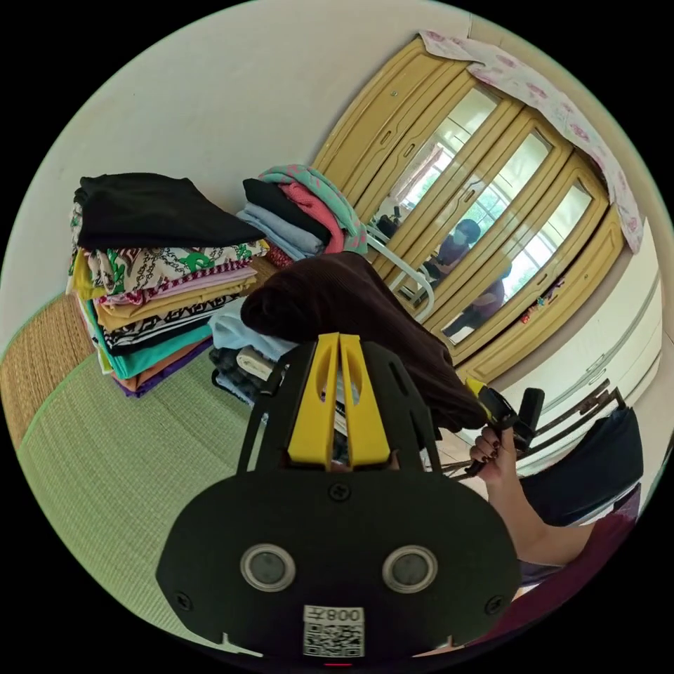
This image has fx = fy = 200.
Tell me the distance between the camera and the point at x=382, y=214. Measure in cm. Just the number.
108.7

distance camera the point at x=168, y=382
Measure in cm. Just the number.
36.6

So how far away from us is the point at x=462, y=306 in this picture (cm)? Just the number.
121.8

